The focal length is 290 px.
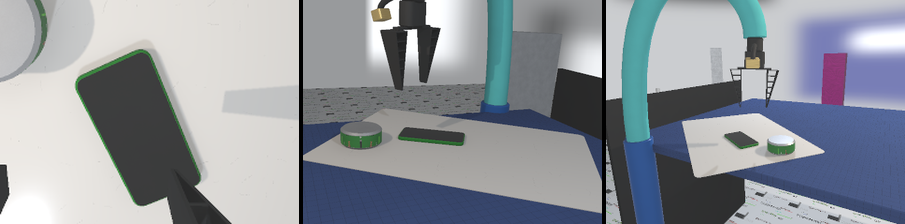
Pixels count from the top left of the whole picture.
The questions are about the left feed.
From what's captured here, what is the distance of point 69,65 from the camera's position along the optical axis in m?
0.244

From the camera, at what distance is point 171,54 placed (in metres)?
0.256

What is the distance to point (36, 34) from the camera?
0.198 m

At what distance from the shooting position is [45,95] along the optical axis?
250 mm

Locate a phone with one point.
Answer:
(138,124)

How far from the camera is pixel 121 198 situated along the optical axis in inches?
11.87

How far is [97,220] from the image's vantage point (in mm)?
307

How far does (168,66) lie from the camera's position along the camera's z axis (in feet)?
0.853
